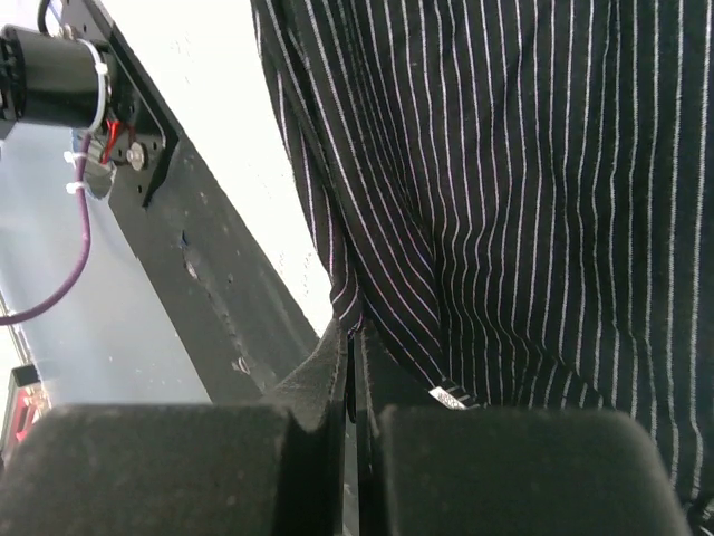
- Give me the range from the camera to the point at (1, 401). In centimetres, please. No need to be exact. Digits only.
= 66
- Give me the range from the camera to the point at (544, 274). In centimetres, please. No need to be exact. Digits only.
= 14
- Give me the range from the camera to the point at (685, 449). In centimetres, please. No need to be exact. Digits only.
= 13
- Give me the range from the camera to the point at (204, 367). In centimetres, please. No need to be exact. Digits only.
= 30
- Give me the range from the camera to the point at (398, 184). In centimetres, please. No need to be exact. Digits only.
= 15
